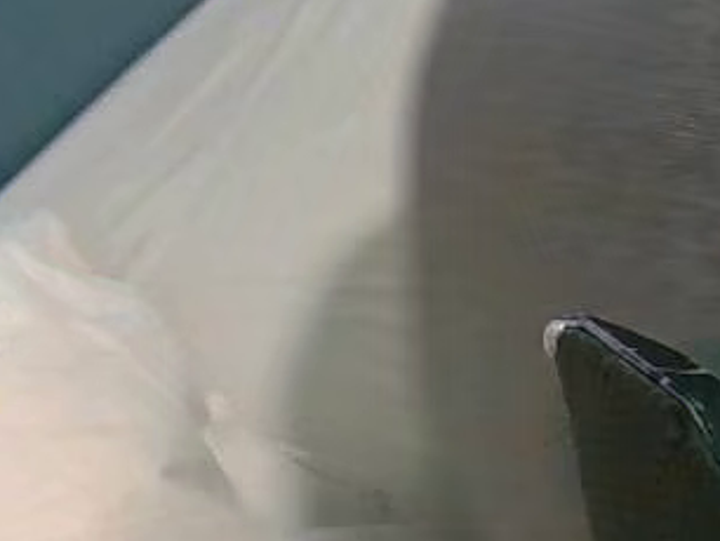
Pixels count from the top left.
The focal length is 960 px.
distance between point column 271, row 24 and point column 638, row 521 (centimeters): 75.3
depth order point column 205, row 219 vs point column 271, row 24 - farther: point column 271, row 24
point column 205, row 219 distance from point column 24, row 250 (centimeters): 22.9
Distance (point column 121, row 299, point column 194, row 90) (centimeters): 39.5
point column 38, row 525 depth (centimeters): 27.7
